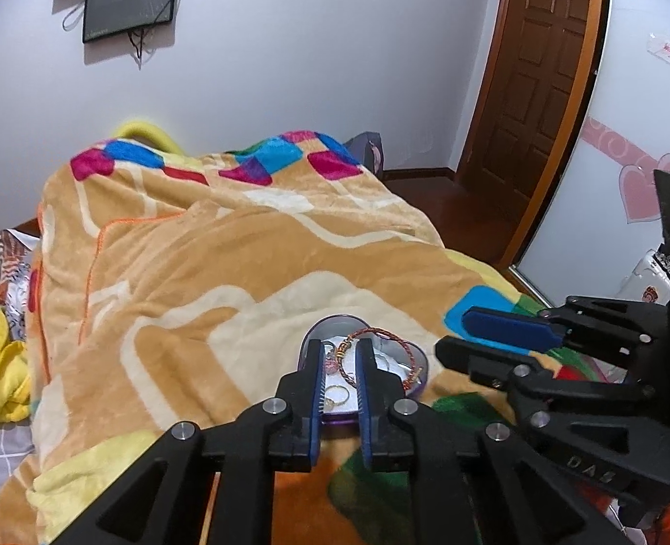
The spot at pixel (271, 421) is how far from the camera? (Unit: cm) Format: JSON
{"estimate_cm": 7.5}
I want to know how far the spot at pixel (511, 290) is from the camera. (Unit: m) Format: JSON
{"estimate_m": 0.342}
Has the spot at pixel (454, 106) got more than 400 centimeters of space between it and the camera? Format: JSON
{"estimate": false}
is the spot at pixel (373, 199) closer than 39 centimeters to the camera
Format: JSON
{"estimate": false}
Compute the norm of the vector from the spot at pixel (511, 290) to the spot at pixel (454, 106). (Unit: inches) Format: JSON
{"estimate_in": 75.7}
